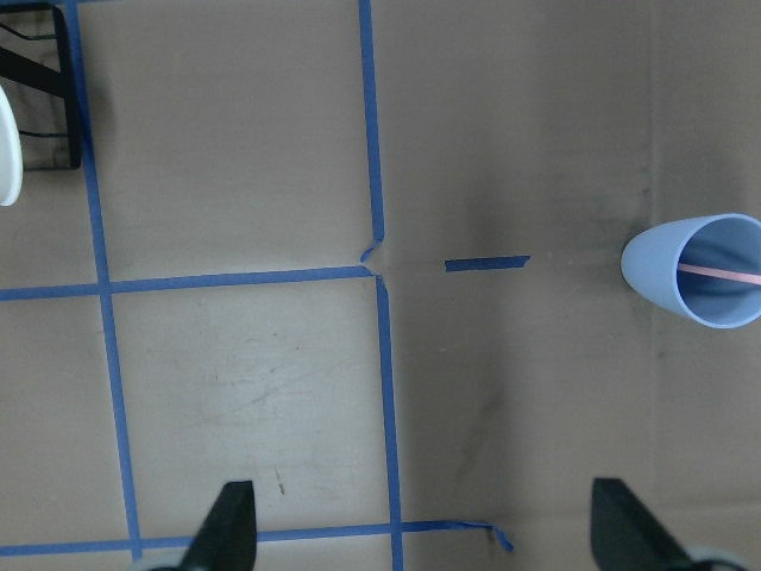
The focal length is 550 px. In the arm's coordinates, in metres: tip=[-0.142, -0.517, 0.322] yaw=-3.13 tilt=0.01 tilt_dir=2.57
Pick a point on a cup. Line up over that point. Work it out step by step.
Cup: pixel (696, 280)
Spot straight below the gripper: (393, 311)
Gap right in the picture ≈ 0.251 m
Gap up in the picture ≈ 0.029 m
Picture right, in the arm's axes = (cos(yaw), sin(yaw)) = (cos(-3.13), sin(-3.13)) = (-1.000, -0.012)
Picture up, in the arm's axes = (-sin(yaw), cos(yaw)) = (0.012, -1.000)
Move = gap right × picture right + gap up × picture up = 0.251 × (-1.000, -0.012) + 0.029 × (0.012, -1.000) = (-0.251, -0.032) m
Target = tip + move = (-0.142, -0.517) + (-0.251, -0.032) = (-0.393, -0.549) m
Distance to move = √((-0.251)² + (-0.032)²) = 0.253 m
Lined up already (within 0.02 m)? 0.253 ≥ 0.02, so no
